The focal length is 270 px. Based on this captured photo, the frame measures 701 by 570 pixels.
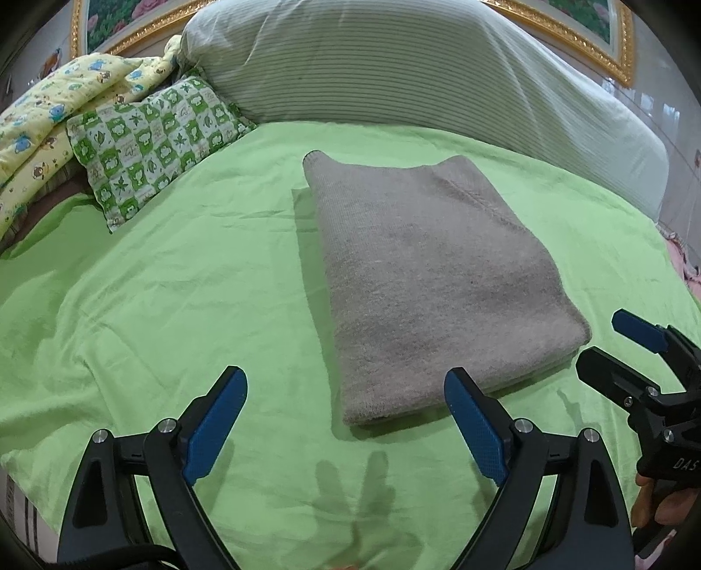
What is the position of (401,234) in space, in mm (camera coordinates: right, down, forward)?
(42, -43, 201)

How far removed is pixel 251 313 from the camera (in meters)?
0.217

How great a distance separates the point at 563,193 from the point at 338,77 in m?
0.492

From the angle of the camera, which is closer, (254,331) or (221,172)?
(254,331)

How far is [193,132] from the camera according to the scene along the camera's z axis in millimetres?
366

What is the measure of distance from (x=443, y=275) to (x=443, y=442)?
118 millimetres

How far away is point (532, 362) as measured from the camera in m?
0.157

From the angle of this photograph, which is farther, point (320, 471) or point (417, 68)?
point (417, 68)

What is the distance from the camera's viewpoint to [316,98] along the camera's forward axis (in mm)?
429

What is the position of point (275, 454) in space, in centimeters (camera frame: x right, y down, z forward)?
(-4.6, 10.5, 14.6)

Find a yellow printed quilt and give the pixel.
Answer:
(52, 114)

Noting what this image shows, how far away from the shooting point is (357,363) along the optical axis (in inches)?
6.31

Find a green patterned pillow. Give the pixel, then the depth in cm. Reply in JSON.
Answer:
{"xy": [148, 145], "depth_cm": 31.2}

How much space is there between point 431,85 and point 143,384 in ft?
1.919

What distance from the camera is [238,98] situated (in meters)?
0.412

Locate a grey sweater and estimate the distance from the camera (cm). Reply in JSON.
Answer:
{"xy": [438, 280], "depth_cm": 18.3}

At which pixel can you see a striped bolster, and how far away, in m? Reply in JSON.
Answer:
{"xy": [438, 74], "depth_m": 0.348}

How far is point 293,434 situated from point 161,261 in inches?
9.30

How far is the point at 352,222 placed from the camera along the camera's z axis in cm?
20.7

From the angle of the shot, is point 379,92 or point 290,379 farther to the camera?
point 379,92

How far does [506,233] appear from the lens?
0.209 m
